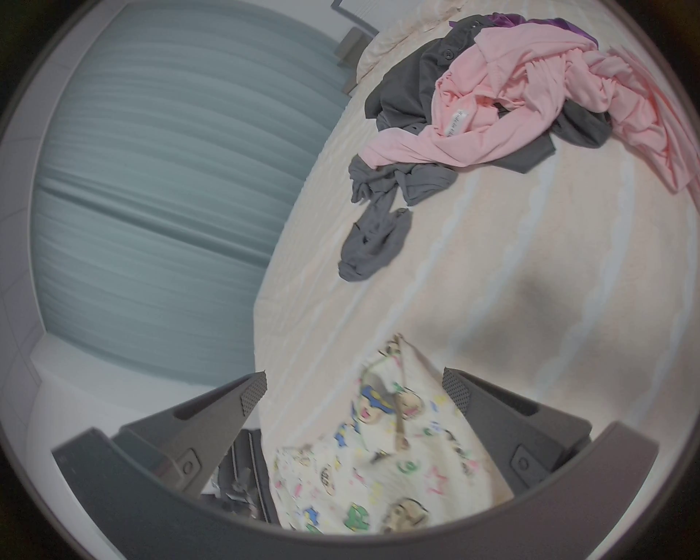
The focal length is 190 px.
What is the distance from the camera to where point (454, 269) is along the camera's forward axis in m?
0.171

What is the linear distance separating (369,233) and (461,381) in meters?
0.232

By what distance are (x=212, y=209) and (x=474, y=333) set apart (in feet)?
4.689

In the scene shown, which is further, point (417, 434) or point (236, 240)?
point (236, 240)

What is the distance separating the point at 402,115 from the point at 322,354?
431 millimetres

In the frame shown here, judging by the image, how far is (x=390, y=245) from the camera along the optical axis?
238 mm

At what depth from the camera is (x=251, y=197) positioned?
1.101 meters

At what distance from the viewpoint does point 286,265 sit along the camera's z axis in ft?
2.309

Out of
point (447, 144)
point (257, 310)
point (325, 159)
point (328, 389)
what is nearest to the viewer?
point (447, 144)

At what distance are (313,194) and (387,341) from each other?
0.648 metres

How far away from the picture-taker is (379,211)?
0.282 m

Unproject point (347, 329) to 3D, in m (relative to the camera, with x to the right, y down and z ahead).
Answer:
(-0.002, 0.073, 0.280)

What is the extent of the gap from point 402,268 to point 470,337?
11.4 cm

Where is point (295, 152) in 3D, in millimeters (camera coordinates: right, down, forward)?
(-363, -857, 1095)

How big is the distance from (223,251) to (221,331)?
749 millimetres

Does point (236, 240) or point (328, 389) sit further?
point (236, 240)

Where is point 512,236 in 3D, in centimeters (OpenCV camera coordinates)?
(14.1, -3.8, 12.9)

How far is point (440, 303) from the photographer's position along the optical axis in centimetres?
17.4

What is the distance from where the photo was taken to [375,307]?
0.247 metres

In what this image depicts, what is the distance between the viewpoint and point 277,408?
432 mm

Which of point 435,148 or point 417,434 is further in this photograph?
point 435,148

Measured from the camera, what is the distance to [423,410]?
149mm

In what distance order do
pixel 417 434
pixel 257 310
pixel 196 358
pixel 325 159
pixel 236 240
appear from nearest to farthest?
pixel 417 434 < pixel 325 159 < pixel 257 310 < pixel 236 240 < pixel 196 358
